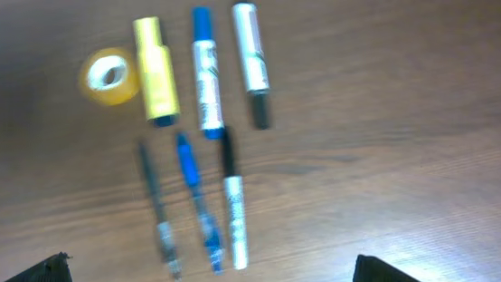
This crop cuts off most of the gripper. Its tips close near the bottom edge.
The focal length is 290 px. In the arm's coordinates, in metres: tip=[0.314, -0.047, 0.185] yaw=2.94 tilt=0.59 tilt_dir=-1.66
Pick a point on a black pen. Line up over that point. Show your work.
Black pen: pixel (232, 178)
Spot straight below the gripper: (231, 230)
Gap right in the picture ≈ 0.002 m
Gap up in the picture ≈ 0.049 m
Picture right, in the arm's axes = (cos(yaw), sin(yaw)) = (cos(2.94), sin(2.94)) = (-0.980, 0.200)
Picture up, in the arm's axes = (-sin(yaw), cos(yaw)) = (-0.200, -0.980)
Move = gap right × picture right + gap up × picture up = 0.002 × (-0.980, 0.200) + 0.049 × (-0.200, -0.980) = (-0.012, -0.048) m
Target = tip + move = (0.314, -0.047) + (-0.012, -0.048) = (0.302, -0.095) m
Length of the move = √((-0.012)² + (-0.048)²) = 0.049 m
Lined up before moving (within 0.02 m)? 0.049 ≥ 0.02, so no
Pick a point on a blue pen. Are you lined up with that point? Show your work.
Blue pen: pixel (211, 231)
Spot straight below the gripper: (231, 230)
Gap right in the picture ≈ -0.019 m
Gap up in the picture ≈ -0.001 m
Picture right, in the arm's axes = (cos(yaw), sin(yaw)) = (cos(2.94), sin(2.94)) = (-0.980, 0.200)
Picture up, in the arm's axes = (-sin(yaw), cos(yaw)) = (-0.200, -0.980)
Move = gap right × picture right + gap up × picture up = -0.019 × (-0.980, 0.200) + (-0.001) × (-0.200, -0.980) = (0.019, -0.003) m
Target = tip + move = (0.314, -0.047) + (0.019, -0.003) = (0.333, -0.050) m
Length of the move = √(0.019² + (-0.003)²) = 0.019 m
Lined up (within 0.02 m)? 0.019 < 0.02, so yes
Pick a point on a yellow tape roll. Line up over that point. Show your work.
Yellow tape roll: pixel (108, 76)
Spot straight below the gripper: (231, 230)
Gap right in the picture ≈ -0.133 m
Gap up in the picture ≈ 0.162 m
Picture right, in the arm's axes = (cos(yaw), sin(yaw)) = (cos(2.94), sin(2.94)) = (-0.980, 0.200)
Picture up, in the arm's axes = (-sin(yaw), cos(yaw)) = (-0.200, -0.980)
Move = gap right × picture right + gap up × picture up = -0.133 × (-0.980, 0.200) + 0.162 × (-0.200, -0.980) = (0.098, -0.185) m
Target = tip + move = (0.314, -0.047) + (0.098, -0.185) = (0.412, -0.232) m
Length of the move = √(0.098² + (-0.185)²) = 0.209 m
Lined up before moving (within 0.02 m)? 0.209 ≥ 0.02, so no
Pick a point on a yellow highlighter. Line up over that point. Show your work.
Yellow highlighter: pixel (156, 73)
Spot straight below the gripper: (231, 230)
Gap right in the picture ≈ -0.075 m
Gap up in the picture ≈ 0.157 m
Picture right, in the arm's axes = (cos(yaw), sin(yaw)) = (cos(2.94), sin(2.94)) = (-0.980, 0.200)
Picture up, in the arm's axes = (-sin(yaw), cos(yaw)) = (-0.200, -0.980)
Move = gap right × picture right + gap up × picture up = -0.075 × (-0.980, 0.200) + 0.157 × (-0.200, -0.980) = (0.042, -0.169) m
Target = tip + move = (0.314, -0.047) + (0.042, -0.169) = (0.356, -0.216) m
Length of the move = √(0.042² + (-0.169)²) = 0.174 m
Lined up before moving (within 0.02 m)? 0.174 ≥ 0.02, so no
